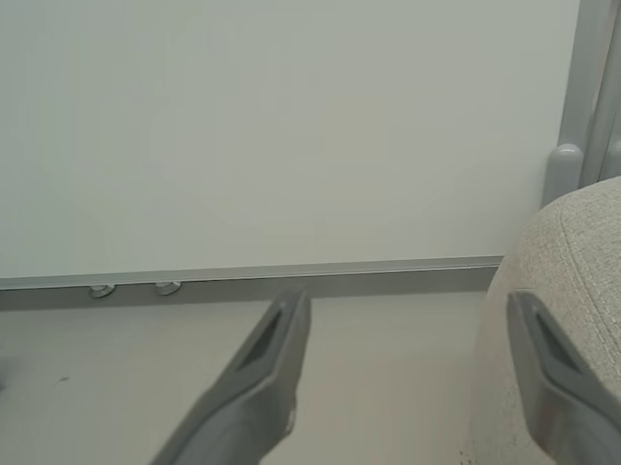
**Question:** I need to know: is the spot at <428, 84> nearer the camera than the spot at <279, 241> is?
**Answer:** yep

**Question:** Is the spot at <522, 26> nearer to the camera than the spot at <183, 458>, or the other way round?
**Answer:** spot at <183, 458>

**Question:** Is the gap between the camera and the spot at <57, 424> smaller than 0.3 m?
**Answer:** nope

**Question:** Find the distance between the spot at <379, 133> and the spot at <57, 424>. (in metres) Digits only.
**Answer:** 0.509

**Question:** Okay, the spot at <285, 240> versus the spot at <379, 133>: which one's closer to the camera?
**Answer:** spot at <379, 133>

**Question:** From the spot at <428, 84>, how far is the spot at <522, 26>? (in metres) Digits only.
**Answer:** 0.105

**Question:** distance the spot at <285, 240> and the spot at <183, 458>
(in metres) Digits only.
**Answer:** 0.576

